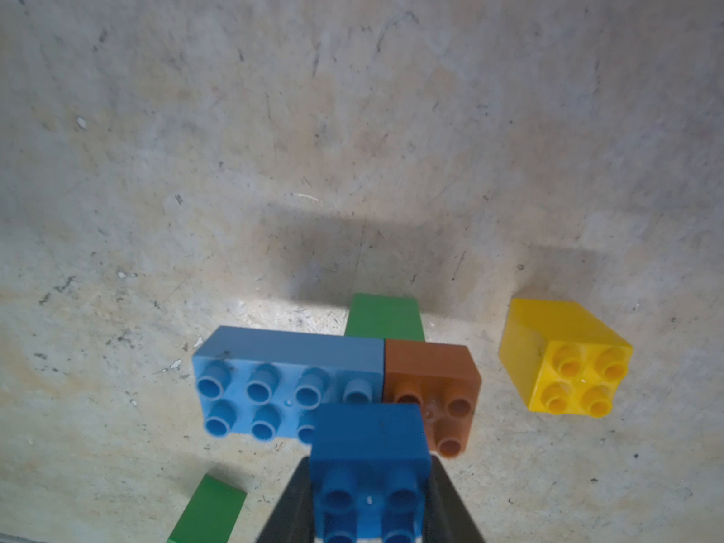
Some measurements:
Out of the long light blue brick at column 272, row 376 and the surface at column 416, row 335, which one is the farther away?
the surface at column 416, row 335

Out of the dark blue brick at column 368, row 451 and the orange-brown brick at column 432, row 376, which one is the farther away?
the orange-brown brick

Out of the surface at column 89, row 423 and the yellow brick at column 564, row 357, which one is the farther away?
the surface at column 89, row 423

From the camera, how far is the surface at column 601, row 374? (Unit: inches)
4.3 inches

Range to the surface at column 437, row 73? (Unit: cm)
12.1 centimetres

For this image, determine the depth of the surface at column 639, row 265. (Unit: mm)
136 millimetres

